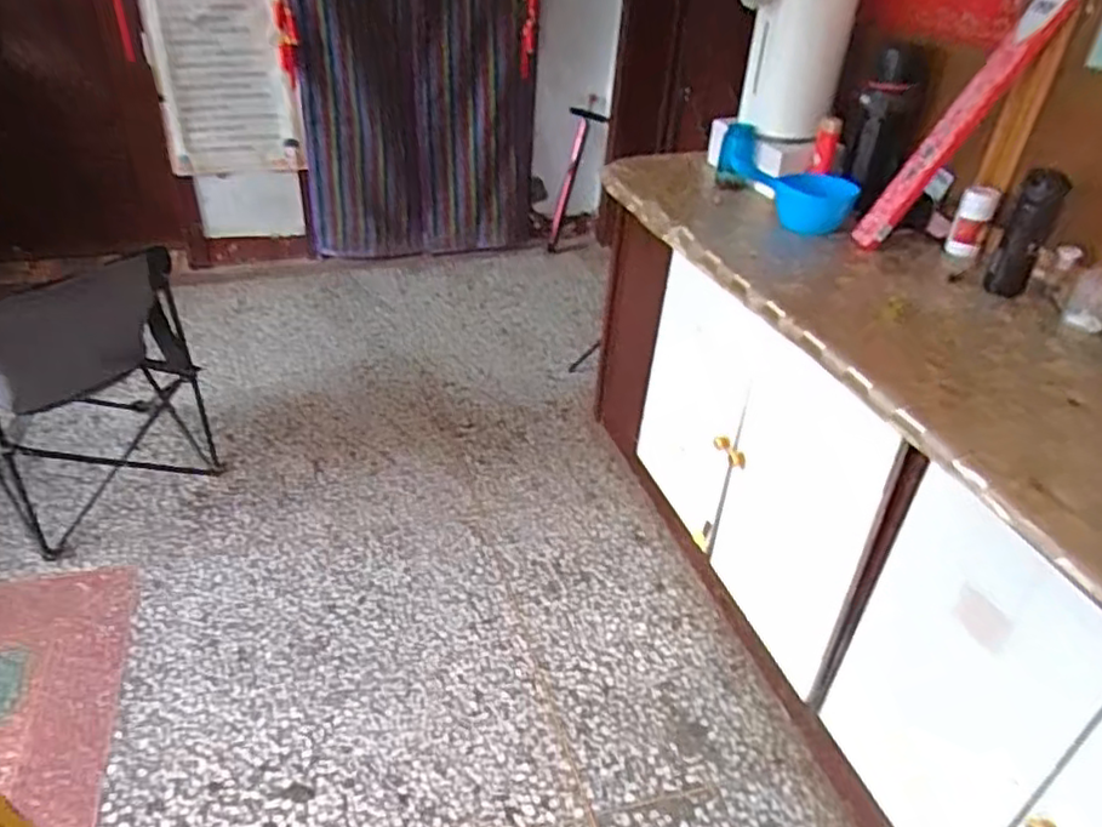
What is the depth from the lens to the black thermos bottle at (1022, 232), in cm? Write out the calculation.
Edge pixels: (1054, 168), (1002, 297)
Physical size parallel to the image plane ~ 23.9 cm
Size in the image = sqrt((1054 - 1002)**2 + (297 - 168)**2) = 139 px
Focal length ~ 750 px
Distance = focal length * physical size / size in the image = 750 * 23.9 / 139 = 129.0 cm
